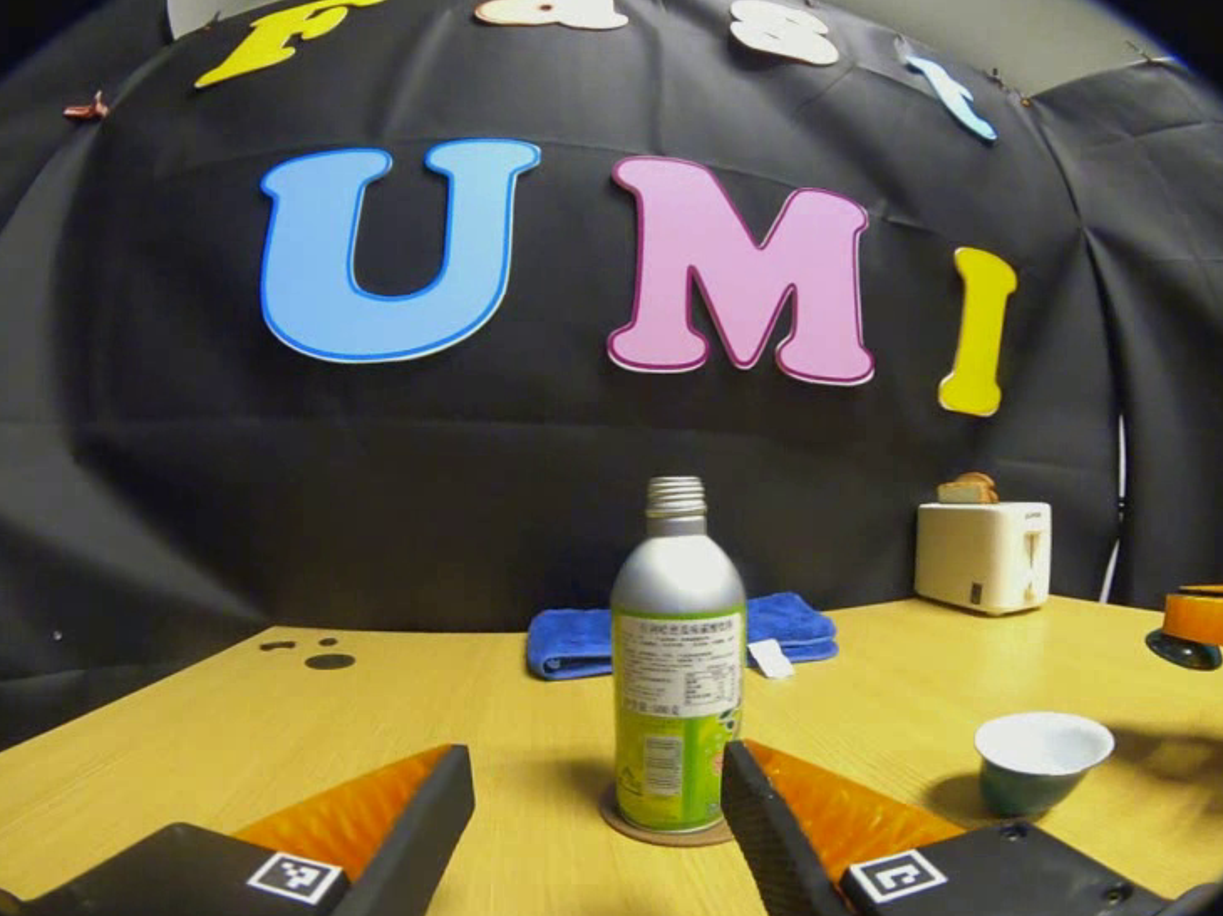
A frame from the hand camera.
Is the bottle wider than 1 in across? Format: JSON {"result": true}
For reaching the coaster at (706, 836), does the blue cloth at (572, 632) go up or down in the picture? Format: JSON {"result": "down"}
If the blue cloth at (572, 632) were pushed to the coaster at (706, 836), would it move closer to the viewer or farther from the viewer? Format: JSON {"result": "closer"}
